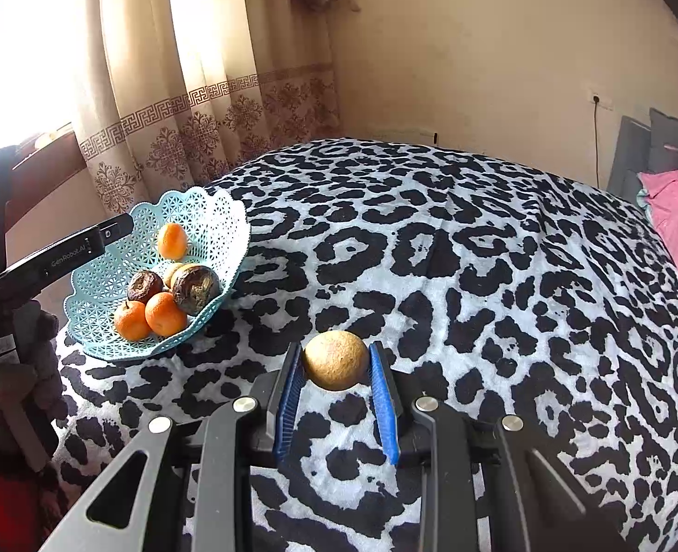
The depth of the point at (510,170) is 371 millimeters.
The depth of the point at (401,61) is 1169 millimeters.
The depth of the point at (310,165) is 423 millimeters.
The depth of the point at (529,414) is 144 millimeters.
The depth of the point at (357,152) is 445 millimeters.
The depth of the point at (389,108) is 1384 millimeters.
